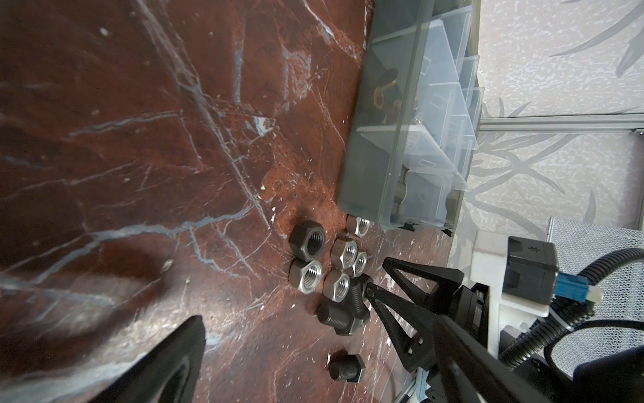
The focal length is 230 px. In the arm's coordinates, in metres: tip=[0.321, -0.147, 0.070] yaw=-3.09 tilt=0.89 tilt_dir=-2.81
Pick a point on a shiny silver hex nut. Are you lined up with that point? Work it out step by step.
Shiny silver hex nut: pixel (345, 247)
Going straight down, the gripper lands at: (239, 277)
Gap right in the image ≈ 0.093 m
Gap up in the image ≈ -0.012 m (as if seen from straight overhead; perspective puts the point's pixel above the landing spot)
Image right, in the arm's axes = (cos(yaw), sin(yaw)) = (cos(-3.09), sin(-3.09)) = (-0.999, -0.052)
Image up, in the arm's axes = (-sin(yaw), cos(yaw)) = (0.052, -0.999)
Move = gap right × image right + gap up × image up = 0.093 × (-0.999, -0.052) + (-0.012) × (0.052, -0.999) = (-0.094, 0.007) m
Target = tip + move = (0.321, -0.147) + (-0.094, 0.007) = (0.227, -0.140) m
Length of the move = √((-0.094)² + 0.007²) = 0.094 m
Lined up (within 0.02 m)? 0.094 ≥ 0.02, so no
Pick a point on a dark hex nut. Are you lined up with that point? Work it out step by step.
Dark hex nut: pixel (307, 239)
Going straight down, the gripper lands at: (239, 277)
Gap right in the image ≈ 0.043 m
Gap up in the image ≈ 0.012 m
Image right, in the arm's axes = (cos(yaw), sin(yaw)) = (cos(-3.09), sin(-3.09)) = (-0.999, -0.052)
Image up, in the arm's axes = (-sin(yaw), cos(yaw)) = (0.052, -0.999)
Move = gap right × image right + gap up × image up = 0.043 × (-0.999, -0.052) + 0.012 × (0.052, -0.999) = (-0.042, -0.014) m
Target = tip + move = (0.321, -0.147) + (-0.042, -0.014) = (0.279, -0.161) m
Length of the move = √((-0.042)² + (-0.014)²) = 0.044 m
Lined up (within 0.02 m)? 0.044 ≥ 0.02, so no
